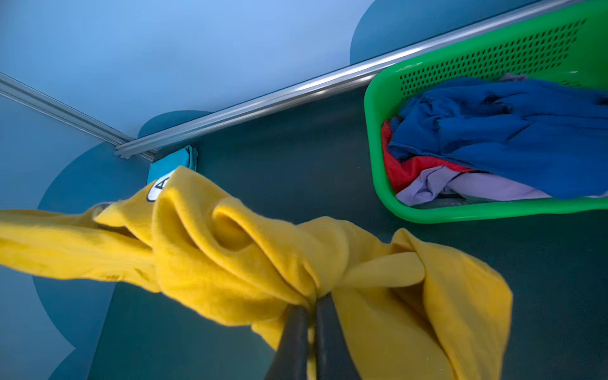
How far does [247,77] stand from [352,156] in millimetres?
288

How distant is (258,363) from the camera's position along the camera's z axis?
1.270ft

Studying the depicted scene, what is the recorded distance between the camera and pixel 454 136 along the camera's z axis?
0.29m

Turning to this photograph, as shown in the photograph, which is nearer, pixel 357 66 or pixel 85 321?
pixel 357 66

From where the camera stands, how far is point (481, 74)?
36.0 centimetres

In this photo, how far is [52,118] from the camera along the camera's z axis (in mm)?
575

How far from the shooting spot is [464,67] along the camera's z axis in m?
0.35

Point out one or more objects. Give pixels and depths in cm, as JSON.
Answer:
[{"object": "bright green perforated basket", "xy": [374, 108], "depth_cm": 36.8}]

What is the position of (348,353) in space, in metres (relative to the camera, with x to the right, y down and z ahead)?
(0.013, 0.047, 0.061)

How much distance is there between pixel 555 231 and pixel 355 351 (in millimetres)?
385

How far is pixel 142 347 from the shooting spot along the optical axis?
501 millimetres

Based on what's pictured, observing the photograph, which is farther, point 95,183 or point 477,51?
point 95,183

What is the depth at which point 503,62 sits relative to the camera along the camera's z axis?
0.34 meters

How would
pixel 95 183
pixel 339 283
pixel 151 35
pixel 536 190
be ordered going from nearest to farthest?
pixel 339 283, pixel 536 190, pixel 151 35, pixel 95 183

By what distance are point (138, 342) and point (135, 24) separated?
648 mm

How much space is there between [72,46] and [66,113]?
26.0cm

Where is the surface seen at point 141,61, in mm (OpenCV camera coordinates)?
(-342, -233, 448)

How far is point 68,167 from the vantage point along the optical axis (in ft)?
1.95
